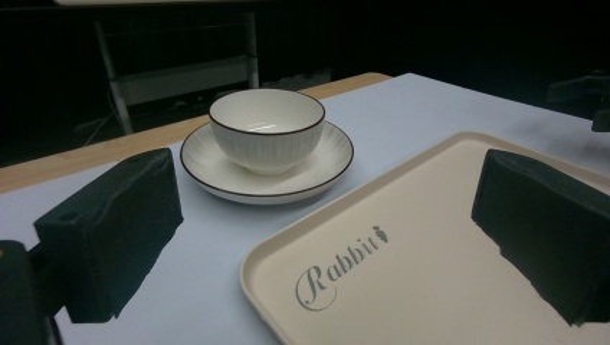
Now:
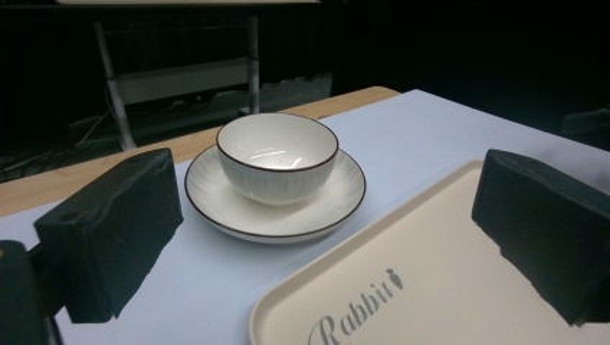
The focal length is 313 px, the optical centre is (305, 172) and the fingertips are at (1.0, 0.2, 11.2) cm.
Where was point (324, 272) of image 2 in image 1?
[312, 229]
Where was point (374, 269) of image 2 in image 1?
[361, 226]
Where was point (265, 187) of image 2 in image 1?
[255, 153]
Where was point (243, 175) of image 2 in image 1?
[234, 143]
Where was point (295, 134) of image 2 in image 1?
[283, 105]
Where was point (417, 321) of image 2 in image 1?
[401, 268]
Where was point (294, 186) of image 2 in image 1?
[282, 150]
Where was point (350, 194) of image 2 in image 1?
[339, 163]
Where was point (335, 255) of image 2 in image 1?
[323, 214]
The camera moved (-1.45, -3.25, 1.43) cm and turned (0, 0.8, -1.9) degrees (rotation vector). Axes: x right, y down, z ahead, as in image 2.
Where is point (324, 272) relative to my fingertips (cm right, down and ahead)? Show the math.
In image 1: (312, 229)
Lens distortion: small
Corrected for the turn = (312, 229) rotated by (0, -0.8, 1.9) degrees = (306, 229)
Parallax in y = 229 - 272 = -43 px
Pixels from centre = 229 - 172 = 57 px
Depth = (focal length * move down - pixels from centre * move ahead) / parallax = (313 * (-3.25) - 57 * 1.43) / (-43) = (-1017.25 - 81.51) / (-43) = -1098.76 / (-43) = 25.6 cm
Right of the camera = (x - centre x) * depth / focal length = (324 - 305) * 25.6 / 313 = 1.6 cm
Down from the camera = (y - centre y) * depth / focal length = (272 - 172) * 25.6 / 313 = 8.2 cm
Offset = (right, down, depth) - fingertips = (1.6, 8.2, 25.6) - (1.0, 0.2, 11.2) = (0.6, 8.0, 14.4) cm
If I closed now, would that point be between the fingertips? no
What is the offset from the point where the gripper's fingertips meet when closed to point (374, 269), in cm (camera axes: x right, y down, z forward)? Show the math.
In image 1: (361, 226)
Lens distortion: small
Corrected for the turn = (361, 226) rotated by (0, -0.8, 1.9) degrees = (355, 228)
Parallax in y = 228 - 269 = -41 px
Pixels from centre = 228 - 172 = 56 px
Depth = (focal length * move down - pixels from centre * move ahead) / parallax = (313 * (-3.25) - 56 * 1.43) / (-41) = (-1017.25 - 80.08) / (-41) = -1097.33 / (-41) = 26.8 cm
Right of the camera = (x - centre x) * depth / focal length = (374 - 305) * 26.8 / 313 = 5.9 cm
Down from the camera = (y - centre y) * depth / focal length = (269 - 172) * 26.8 / 313 = 8.3 cm
Offset = (right, down, depth) - fingertips = (5.9, 8.3, 26.8) - (1.0, 0.2, 11.2) = (4.9, 8.1, 15.6) cm
If I closed now, would that point be between the fingertips? no
